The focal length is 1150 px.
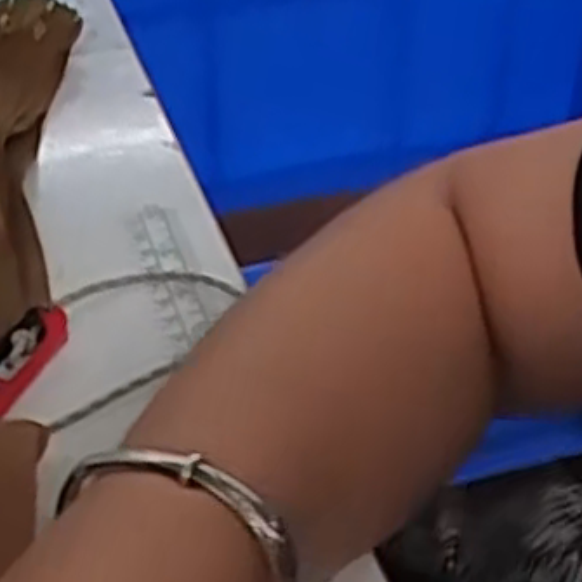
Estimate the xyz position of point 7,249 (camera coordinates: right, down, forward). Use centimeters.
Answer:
(-10.4, -1.5, 41.9)

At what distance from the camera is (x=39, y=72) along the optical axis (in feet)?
1.660

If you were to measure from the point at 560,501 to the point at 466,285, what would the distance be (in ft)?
1.693

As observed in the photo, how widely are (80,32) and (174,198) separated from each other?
0.405ft

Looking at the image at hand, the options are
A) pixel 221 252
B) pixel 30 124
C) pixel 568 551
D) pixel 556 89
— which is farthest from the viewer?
pixel 556 89

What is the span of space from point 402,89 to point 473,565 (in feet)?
1.369

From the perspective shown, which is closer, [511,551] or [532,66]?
[511,551]

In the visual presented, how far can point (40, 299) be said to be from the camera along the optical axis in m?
0.412

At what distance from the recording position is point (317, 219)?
87.2 centimetres

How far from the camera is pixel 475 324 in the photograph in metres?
0.316

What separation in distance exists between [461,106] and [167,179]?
2.209ft

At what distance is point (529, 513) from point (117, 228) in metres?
0.450

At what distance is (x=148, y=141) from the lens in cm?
48.9

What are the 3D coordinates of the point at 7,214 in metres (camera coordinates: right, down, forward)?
(-0.106, -0.029, 0.430)

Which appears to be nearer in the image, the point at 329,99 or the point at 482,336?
the point at 482,336

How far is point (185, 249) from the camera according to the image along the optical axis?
0.437 metres

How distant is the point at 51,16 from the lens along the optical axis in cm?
51.7

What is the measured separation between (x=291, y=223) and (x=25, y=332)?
0.499 meters

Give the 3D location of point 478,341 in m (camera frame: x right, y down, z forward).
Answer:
(0.051, 0.014, 0.317)

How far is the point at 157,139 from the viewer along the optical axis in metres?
0.488

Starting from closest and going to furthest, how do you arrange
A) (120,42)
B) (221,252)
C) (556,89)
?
(221,252), (120,42), (556,89)

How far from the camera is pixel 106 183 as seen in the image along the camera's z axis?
0.466m

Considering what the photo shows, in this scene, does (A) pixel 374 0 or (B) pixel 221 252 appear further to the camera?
(A) pixel 374 0
